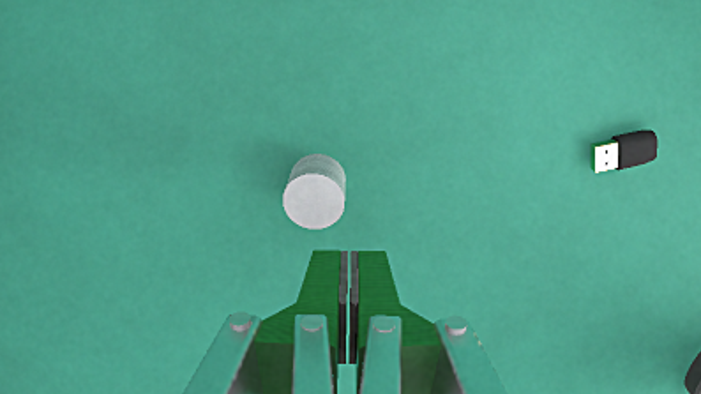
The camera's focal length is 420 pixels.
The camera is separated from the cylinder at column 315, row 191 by 5.9 in.
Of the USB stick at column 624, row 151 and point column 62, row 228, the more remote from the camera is point column 62, row 228.
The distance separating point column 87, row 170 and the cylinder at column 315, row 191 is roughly 4.3 in.
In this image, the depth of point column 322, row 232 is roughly 7.2 in.
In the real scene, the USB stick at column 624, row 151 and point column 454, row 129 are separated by 3.0 in, point to point.
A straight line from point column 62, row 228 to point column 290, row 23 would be 6.1 in long.
